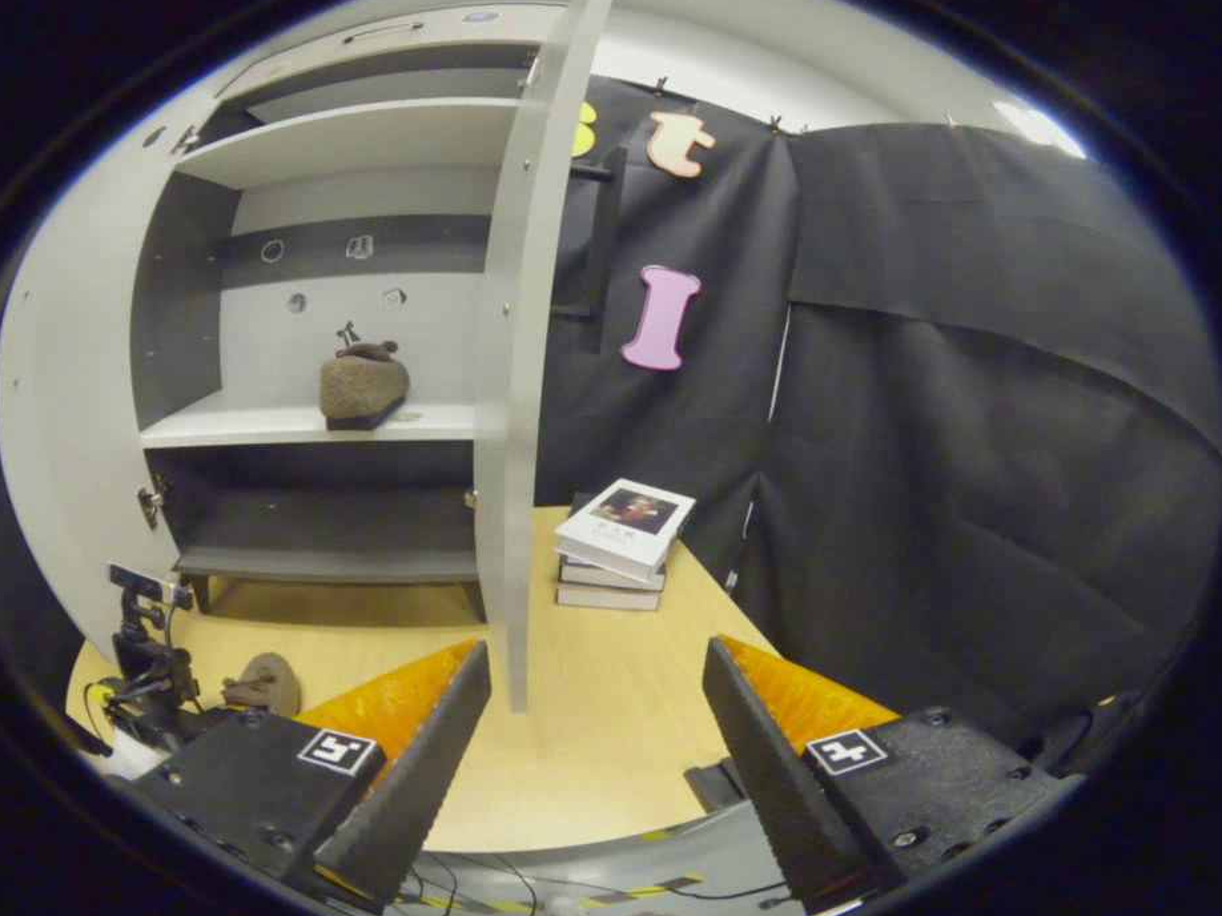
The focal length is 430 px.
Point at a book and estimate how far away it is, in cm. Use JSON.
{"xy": [616, 533], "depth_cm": 71.4}
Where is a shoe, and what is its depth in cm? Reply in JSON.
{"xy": [361, 380], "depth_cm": 37.5}
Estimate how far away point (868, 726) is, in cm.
6.9
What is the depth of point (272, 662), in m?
0.35
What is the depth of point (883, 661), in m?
0.75
